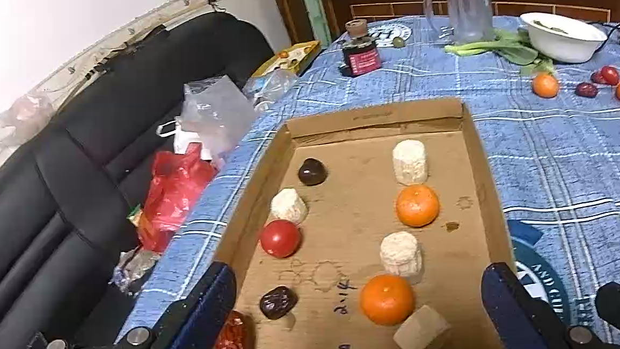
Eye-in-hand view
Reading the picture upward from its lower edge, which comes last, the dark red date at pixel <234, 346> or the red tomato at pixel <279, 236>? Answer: the red tomato
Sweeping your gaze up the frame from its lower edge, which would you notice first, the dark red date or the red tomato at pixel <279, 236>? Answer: the dark red date
